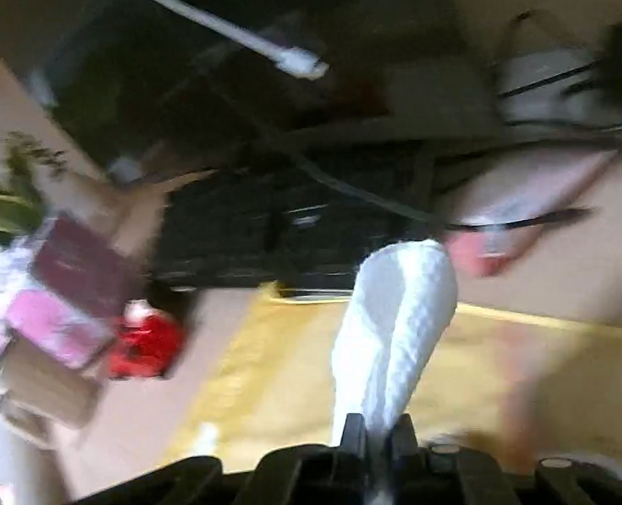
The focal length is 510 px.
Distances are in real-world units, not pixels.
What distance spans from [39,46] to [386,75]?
48.1cm

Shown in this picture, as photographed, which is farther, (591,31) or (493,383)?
(591,31)

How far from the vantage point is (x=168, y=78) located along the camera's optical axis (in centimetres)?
40.1

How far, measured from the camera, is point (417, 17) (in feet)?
0.680

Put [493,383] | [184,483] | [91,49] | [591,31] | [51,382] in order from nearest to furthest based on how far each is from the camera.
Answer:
[184,483]
[493,383]
[591,31]
[91,49]
[51,382]

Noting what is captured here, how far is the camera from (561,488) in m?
0.070

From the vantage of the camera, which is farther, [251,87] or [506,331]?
[251,87]

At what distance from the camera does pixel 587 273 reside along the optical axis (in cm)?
23.4

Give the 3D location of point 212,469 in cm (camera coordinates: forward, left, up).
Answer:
(8.5, 1.8, -3.8)

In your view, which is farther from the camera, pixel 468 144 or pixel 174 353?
pixel 174 353

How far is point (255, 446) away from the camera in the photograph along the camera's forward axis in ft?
1.034

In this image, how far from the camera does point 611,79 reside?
0.261 meters

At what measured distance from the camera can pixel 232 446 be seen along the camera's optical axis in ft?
1.085

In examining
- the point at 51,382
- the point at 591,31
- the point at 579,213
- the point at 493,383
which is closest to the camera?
the point at 493,383

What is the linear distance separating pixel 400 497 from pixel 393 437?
0.098 feet

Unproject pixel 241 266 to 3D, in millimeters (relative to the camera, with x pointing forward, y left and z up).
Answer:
(426, 58, -11)

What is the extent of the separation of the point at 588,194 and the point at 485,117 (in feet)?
0.301

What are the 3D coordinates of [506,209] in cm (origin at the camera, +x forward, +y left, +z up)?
(26.6, -10.6, 2.5)

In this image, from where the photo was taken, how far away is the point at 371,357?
5.55 inches

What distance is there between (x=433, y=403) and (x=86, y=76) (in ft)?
1.599

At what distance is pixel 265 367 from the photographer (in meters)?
0.359

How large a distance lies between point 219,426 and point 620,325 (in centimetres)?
27.5
